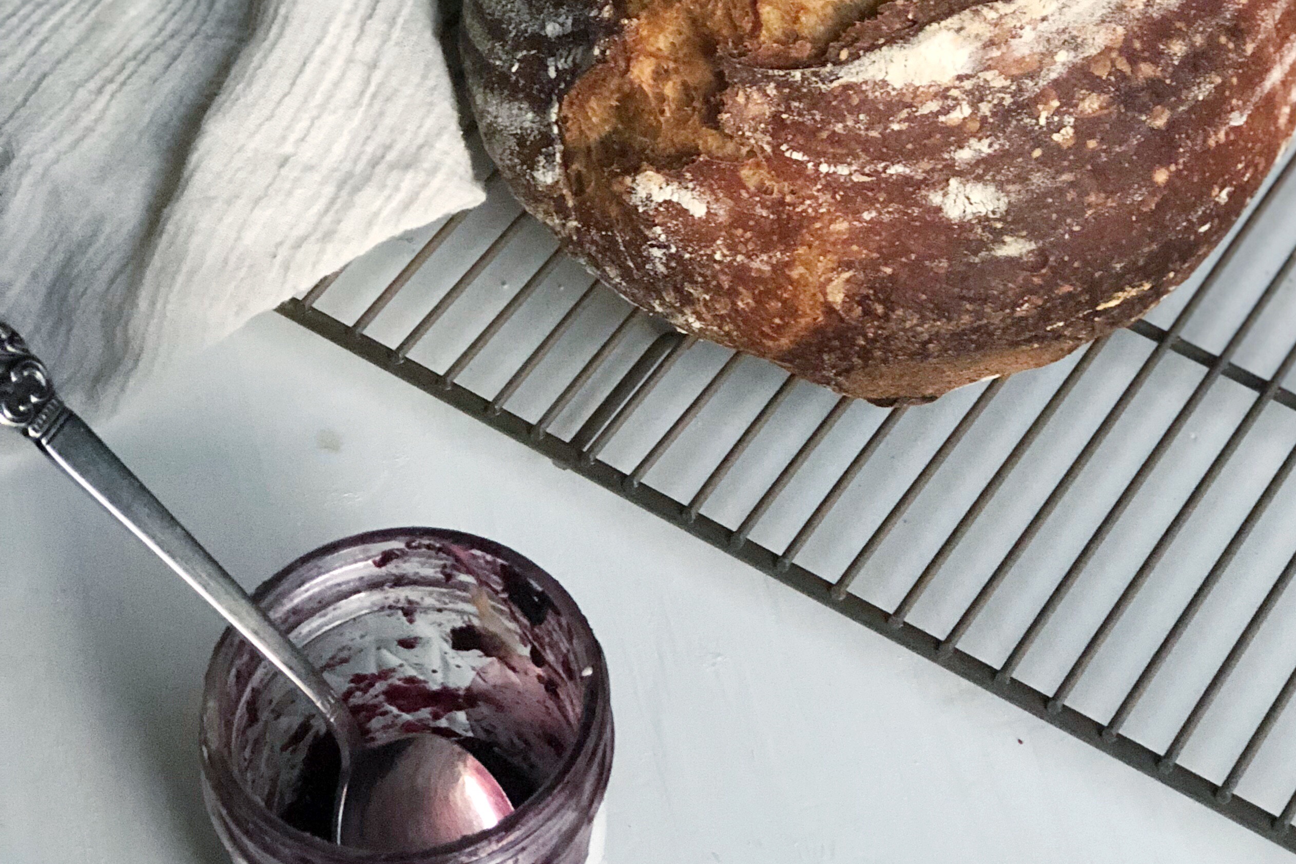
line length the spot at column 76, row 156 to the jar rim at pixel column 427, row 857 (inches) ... 8.6
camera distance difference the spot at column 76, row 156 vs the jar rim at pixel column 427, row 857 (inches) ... 6.3
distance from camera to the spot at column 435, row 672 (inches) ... 23.2
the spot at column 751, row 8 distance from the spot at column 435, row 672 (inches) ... 5.7
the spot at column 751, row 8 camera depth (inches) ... 24.8
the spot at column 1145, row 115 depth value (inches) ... 25.1
